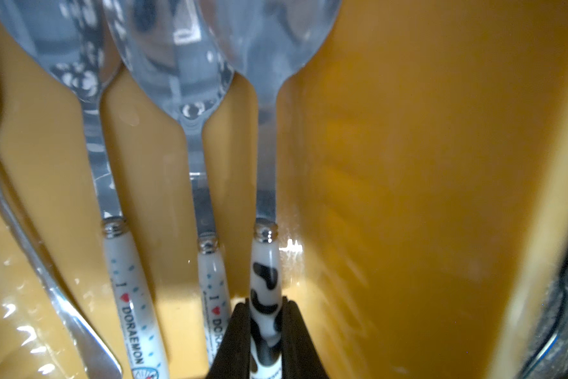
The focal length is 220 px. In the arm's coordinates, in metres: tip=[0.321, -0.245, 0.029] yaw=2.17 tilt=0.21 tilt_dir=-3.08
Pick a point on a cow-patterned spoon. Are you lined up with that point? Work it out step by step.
Cow-patterned spoon: at (266, 187)
Spot straight below the gripper: (260, 310)
Offset right in the picture ≈ 0.001 m
Offset up in the picture ≈ 0.054 m
Picture right, in the arm's axes = (cos(yaw), sin(yaw)) = (cos(2.17), sin(2.17)) = (-0.564, 0.826)
Picture up, in the arm's axes = (-sin(yaw), cos(yaw)) = (-0.826, -0.564)
Move = offset right * picture right + offset up * picture up = 0.001 * (-0.564, 0.826) + 0.054 * (-0.826, -0.564) = (-0.045, -0.030) m
Goal = tip + move = (0.321, -0.245) + (-0.045, -0.030) = (0.276, -0.275) m
Length of the move = sqrt((-0.045)^2 + (-0.030)^2) = 0.054 m
Lined up (within 0.02 m)? 0.054 >= 0.02, so no
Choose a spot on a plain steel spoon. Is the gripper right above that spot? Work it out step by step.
Plain steel spoon: at (16, 228)
Spot straight below the gripper: (260, 310)
Offset right in the picture ≈ -0.093 m
Offset up in the picture ≈ 0.038 m
Picture right, in the arm's axes = (cos(yaw), sin(yaw)) = (cos(2.17), sin(2.17)) = (-0.564, 0.826)
Picture up, in the arm's axes = (-sin(yaw), cos(yaw)) = (-0.826, -0.564)
Move = offset right * picture right + offset up * picture up = -0.093 * (-0.564, 0.826) + 0.038 * (-0.826, -0.564) = (0.021, -0.098) m
Goal = tip + move = (0.321, -0.245) + (0.021, -0.098) = (0.342, -0.343) m
Length of the move = sqrt(0.021^2 + (-0.098)^2) = 0.100 m
Lined up (within 0.02 m)? 0.100 >= 0.02, so no
